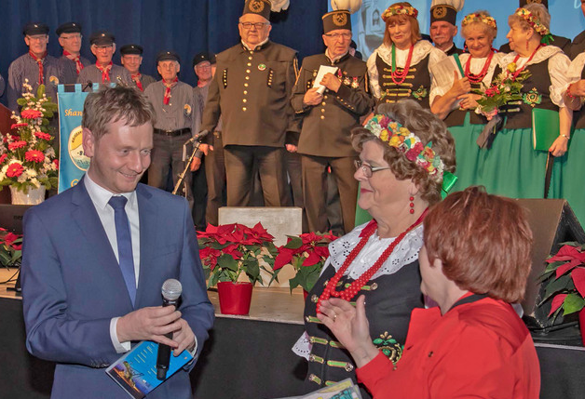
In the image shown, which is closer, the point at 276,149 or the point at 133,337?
the point at 133,337

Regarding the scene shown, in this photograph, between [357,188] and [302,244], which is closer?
[302,244]

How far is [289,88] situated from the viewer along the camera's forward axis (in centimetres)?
627

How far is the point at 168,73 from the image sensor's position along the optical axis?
7.14 m

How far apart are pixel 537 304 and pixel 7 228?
2.83m

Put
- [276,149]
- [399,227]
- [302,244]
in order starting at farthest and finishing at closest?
1. [276,149]
2. [302,244]
3. [399,227]

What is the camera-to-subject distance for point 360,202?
1.84 m

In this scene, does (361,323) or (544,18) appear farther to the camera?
(544,18)

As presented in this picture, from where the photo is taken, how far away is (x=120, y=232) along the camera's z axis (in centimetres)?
172

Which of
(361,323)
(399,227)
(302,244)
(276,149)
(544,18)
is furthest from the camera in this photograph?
(276,149)

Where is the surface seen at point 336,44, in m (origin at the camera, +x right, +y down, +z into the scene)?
(0.36, -1.27, 5.96)

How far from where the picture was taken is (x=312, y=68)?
608 centimetres

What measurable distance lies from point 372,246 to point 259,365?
952mm

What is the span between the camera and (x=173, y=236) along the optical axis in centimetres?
178

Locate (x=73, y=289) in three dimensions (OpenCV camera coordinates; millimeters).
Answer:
(-495, 204, 1641)

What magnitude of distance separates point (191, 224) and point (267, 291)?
6.29 ft

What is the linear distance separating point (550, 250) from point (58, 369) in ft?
4.96

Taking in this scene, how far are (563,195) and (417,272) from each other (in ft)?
13.0

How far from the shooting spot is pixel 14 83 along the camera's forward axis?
714cm

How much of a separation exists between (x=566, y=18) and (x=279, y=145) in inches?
99.7

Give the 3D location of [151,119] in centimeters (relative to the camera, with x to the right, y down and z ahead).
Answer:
(-33, -19, 173)

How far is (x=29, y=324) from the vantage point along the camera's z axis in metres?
1.62

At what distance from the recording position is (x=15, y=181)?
581 centimetres
